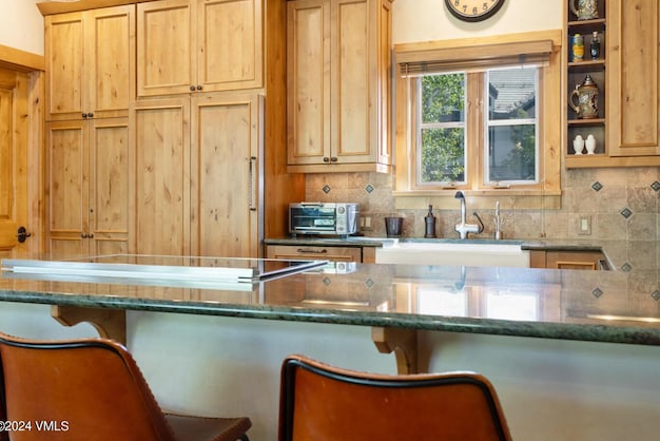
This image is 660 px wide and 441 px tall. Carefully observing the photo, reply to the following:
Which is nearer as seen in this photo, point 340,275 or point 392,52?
point 340,275

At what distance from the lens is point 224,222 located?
161 inches

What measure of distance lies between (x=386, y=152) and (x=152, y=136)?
1.69 metres

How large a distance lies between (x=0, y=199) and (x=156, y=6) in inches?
72.3

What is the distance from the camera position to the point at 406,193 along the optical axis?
4.39 m

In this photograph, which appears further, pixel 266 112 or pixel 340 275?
pixel 266 112

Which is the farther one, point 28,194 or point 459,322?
point 28,194

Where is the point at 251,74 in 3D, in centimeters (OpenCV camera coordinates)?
(-53, -99, 403)

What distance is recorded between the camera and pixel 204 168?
13.6ft

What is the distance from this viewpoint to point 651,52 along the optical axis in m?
3.56

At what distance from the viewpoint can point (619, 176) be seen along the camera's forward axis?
3922 mm

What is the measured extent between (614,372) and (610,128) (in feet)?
8.95

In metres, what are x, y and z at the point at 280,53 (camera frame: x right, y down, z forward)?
(-0.35, -1.18, 4.22)

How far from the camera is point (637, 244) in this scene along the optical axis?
3586 millimetres

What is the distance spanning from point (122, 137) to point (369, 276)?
3201 millimetres

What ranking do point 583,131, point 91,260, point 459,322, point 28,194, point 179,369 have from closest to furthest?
point 459,322, point 179,369, point 91,260, point 583,131, point 28,194

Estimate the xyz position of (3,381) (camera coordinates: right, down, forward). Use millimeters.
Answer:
(-690, 340, 1257)

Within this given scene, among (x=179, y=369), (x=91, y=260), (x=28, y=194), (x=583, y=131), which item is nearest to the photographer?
(x=179, y=369)

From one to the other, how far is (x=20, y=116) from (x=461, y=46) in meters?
3.34

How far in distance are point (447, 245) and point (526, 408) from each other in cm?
252

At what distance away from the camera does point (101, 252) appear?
447 centimetres

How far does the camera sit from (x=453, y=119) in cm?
437

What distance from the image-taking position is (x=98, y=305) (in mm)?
1412
